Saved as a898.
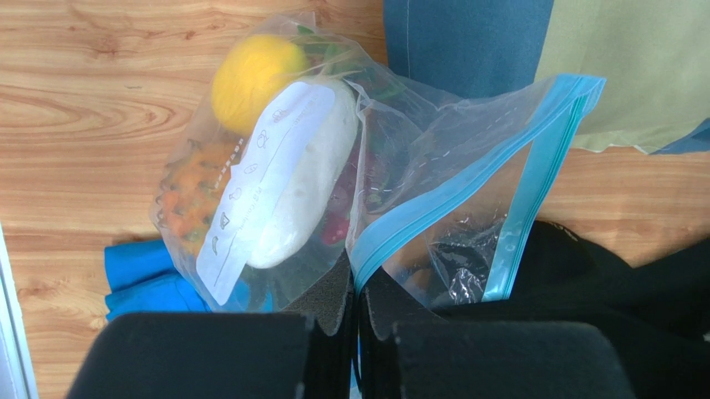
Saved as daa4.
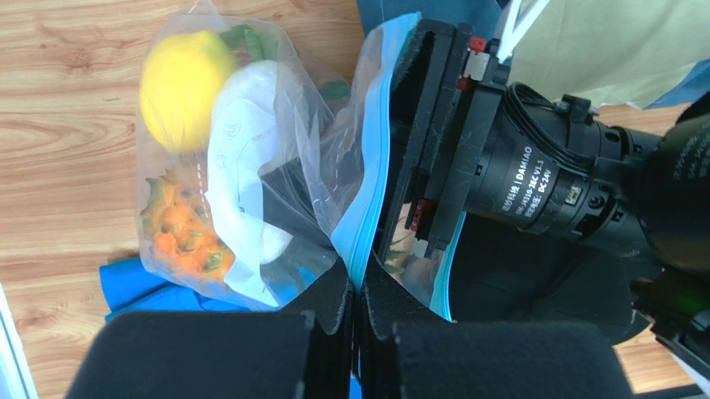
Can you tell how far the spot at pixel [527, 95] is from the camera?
Roughly 0.159 m.
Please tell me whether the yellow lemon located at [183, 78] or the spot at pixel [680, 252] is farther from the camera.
The yellow lemon located at [183, 78] is more distant.
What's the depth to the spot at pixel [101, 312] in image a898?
Roughly 0.350 m.
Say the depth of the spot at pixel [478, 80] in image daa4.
About 0.133 m from the camera.
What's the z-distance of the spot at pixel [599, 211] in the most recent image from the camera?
Maybe 0.146 m.
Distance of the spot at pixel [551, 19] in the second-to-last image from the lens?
That's 0.198 m.
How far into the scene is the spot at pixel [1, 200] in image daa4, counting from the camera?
0.305 m.
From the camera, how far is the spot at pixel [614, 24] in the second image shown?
Around 0.209 m.
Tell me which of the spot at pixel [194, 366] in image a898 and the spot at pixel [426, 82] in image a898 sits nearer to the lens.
That would be the spot at pixel [194, 366] in image a898.
